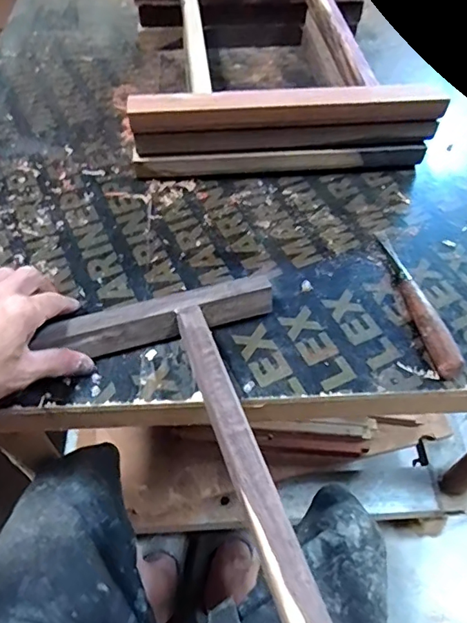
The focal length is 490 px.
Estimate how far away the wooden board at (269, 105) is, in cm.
49.2
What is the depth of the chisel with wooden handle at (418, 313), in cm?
44.2
